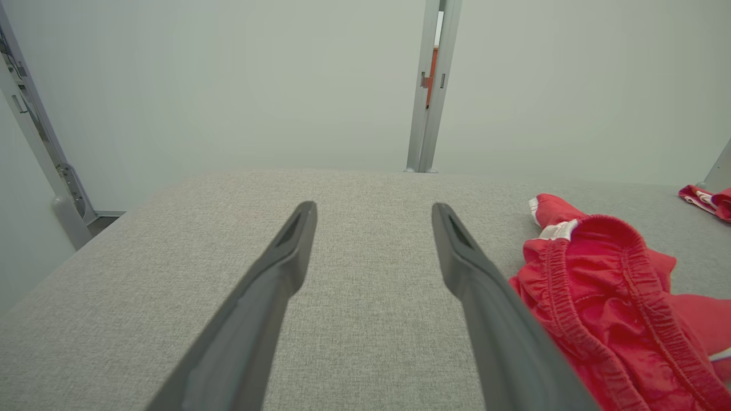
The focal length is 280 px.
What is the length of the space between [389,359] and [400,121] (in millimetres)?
641

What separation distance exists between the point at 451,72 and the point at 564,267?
0.61 meters

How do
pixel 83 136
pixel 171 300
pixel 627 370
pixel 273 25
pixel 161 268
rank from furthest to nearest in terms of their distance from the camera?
pixel 83 136 → pixel 273 25 → pixel 161 268 → pixel 171 300 → pixel 627 370

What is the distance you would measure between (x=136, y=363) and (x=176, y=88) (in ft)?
2.33

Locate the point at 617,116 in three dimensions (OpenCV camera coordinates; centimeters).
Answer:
(70.4, -22.3, 75.2)

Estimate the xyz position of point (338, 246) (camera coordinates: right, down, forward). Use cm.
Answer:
(-2.8, 5.4, 29.6)

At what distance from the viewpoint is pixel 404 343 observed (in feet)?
0.69

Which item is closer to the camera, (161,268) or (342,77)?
(161,268)

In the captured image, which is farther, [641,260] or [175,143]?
[175,143]

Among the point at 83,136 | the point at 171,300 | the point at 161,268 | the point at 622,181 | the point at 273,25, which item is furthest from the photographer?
the point at 622,181

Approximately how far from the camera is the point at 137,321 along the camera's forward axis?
0.22 metres

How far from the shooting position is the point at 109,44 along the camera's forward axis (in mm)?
633

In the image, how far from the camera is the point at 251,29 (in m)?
0.63

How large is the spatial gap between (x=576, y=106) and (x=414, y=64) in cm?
45.9

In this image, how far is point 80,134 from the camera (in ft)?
2.41

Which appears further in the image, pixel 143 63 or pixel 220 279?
pixel 143 63

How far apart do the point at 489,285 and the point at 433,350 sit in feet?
0.54

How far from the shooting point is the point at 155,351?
19.8 centimetres

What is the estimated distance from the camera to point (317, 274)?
0.26m

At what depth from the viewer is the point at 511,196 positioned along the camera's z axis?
1.356ft

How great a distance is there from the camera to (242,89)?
698 mm

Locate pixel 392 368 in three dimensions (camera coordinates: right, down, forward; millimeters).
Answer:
(19, 122, 195)

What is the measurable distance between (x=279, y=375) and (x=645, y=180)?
1176mm
